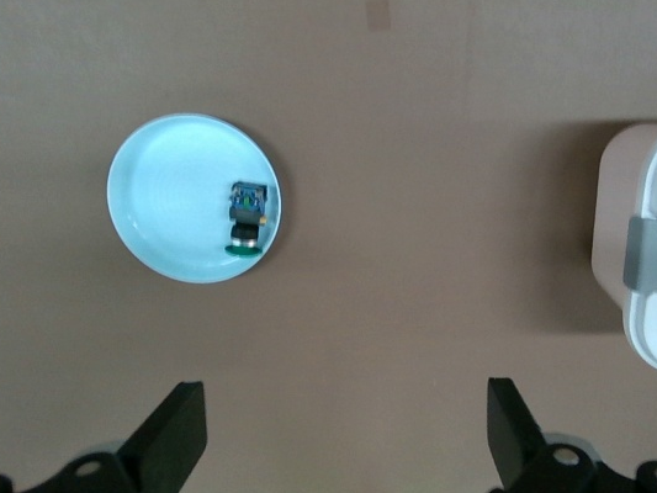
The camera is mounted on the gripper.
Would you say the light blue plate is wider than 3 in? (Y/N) Y
